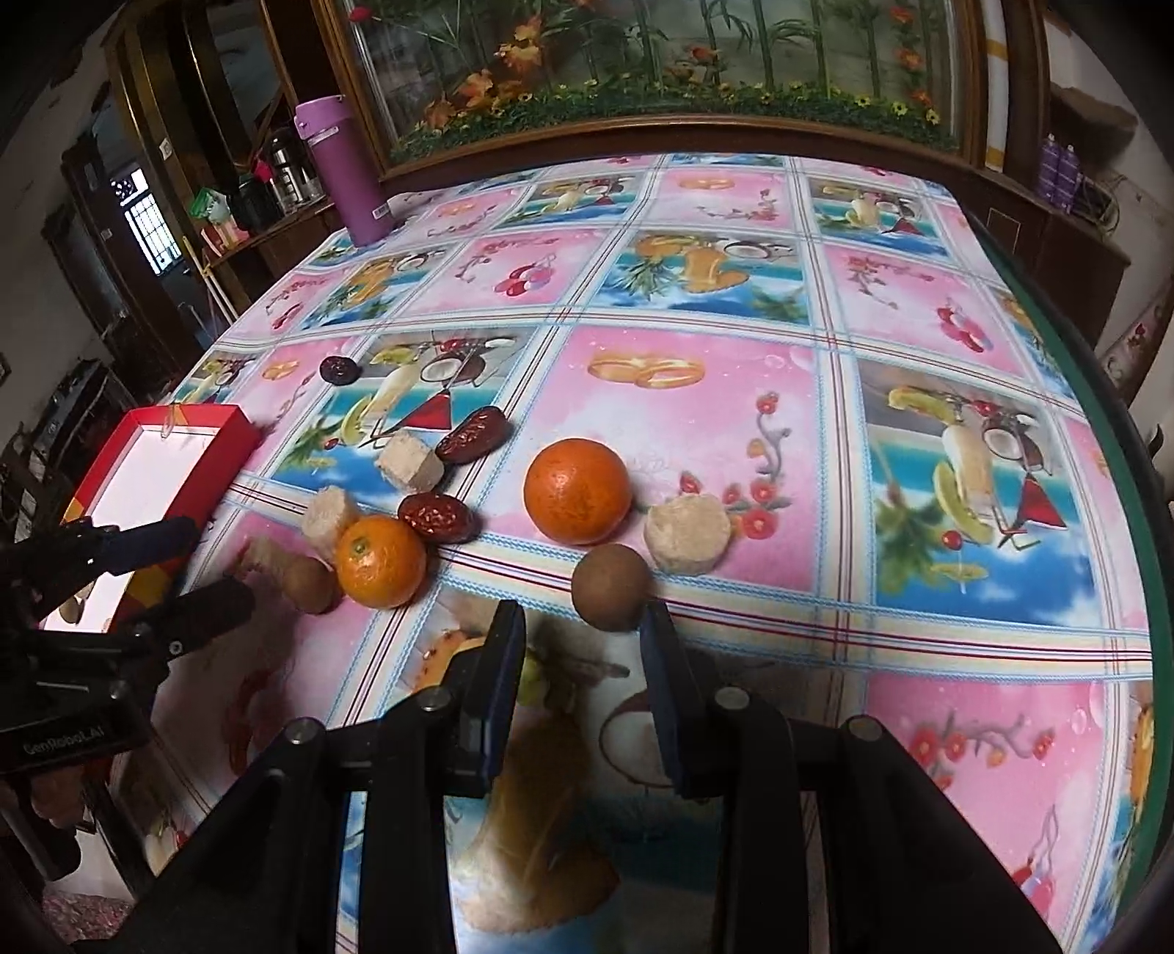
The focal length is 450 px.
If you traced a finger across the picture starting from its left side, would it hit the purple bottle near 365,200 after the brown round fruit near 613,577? No.
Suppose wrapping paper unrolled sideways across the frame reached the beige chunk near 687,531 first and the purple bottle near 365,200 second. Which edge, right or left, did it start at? Right.
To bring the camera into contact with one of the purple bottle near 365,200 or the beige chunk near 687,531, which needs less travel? The beige chunk.
